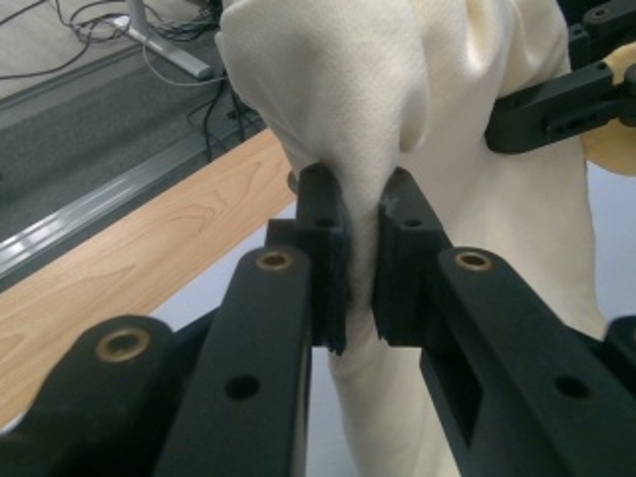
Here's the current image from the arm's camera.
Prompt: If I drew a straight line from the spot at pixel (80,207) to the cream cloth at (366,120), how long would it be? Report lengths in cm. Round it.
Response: 120 centimeters

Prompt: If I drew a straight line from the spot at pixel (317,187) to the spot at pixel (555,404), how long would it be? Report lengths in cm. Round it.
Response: 6 centimeters

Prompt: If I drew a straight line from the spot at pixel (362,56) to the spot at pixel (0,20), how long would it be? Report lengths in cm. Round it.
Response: 207 centimeters

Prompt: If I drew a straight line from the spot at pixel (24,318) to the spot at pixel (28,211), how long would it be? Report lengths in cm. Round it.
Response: 96 centimeters

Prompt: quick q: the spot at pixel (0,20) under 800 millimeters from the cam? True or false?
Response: False

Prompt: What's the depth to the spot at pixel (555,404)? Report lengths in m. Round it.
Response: 0.05 meters

